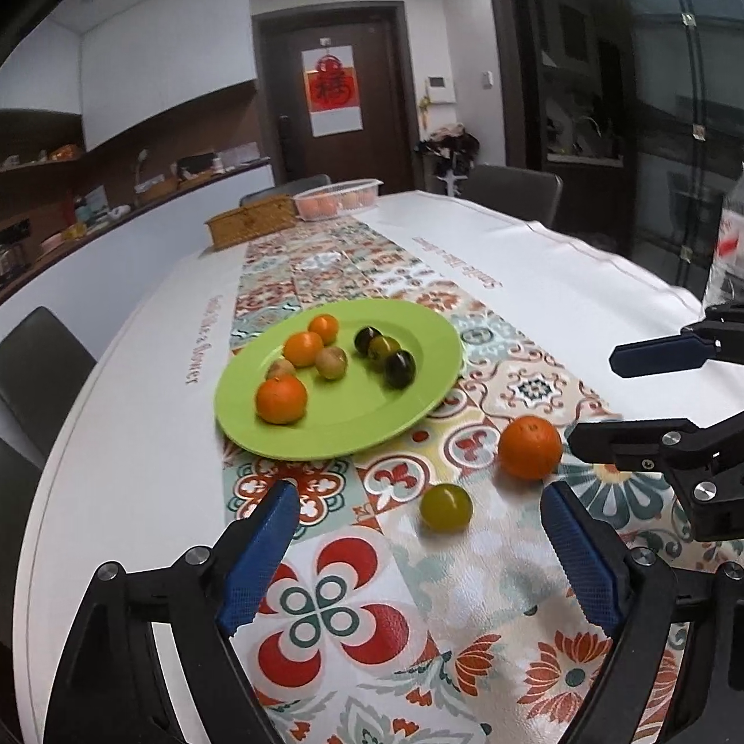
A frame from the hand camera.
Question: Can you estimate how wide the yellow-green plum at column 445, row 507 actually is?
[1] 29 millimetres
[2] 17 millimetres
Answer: 1

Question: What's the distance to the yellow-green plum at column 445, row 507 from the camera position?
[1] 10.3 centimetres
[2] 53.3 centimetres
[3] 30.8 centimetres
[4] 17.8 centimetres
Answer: 4

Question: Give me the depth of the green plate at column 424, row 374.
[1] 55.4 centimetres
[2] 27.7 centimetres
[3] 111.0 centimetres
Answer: 2

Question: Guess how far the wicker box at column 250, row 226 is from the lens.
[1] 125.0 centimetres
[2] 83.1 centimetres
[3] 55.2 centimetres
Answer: 2

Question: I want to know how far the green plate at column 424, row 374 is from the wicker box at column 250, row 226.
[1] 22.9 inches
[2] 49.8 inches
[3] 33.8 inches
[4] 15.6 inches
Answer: 3

